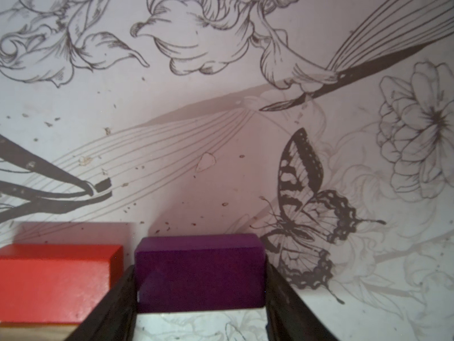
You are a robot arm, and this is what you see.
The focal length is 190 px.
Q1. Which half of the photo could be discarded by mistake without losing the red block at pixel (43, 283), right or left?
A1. right

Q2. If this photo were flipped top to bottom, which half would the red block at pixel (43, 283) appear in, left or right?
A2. left

